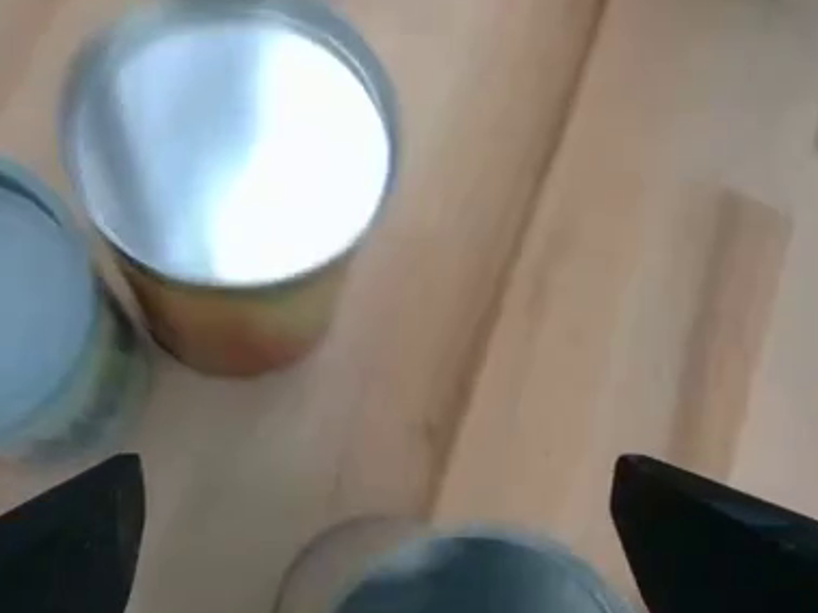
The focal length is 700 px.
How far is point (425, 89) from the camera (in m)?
0.252
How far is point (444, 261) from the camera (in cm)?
24.0
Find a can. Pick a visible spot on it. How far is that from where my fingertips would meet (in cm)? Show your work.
Where the fingertips would meet: at (393, 478), depth: about 10.9 cm
Can: at (230, 102), depth: about 13.6 cm
Ahead = object depth - fingertip depth = 13.6 - 10.9 = 2.7 cm
Right of the fingertips: about -2.9 cm
Down from the fingertips: about -6.8 cm
Total distance = sqrt(ahead^2 + right^2 + down^2) = sqrt(2.7^2 + (-2.9)^2 + (-6.8)^2) = 7.9 cm
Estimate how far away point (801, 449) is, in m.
0.239
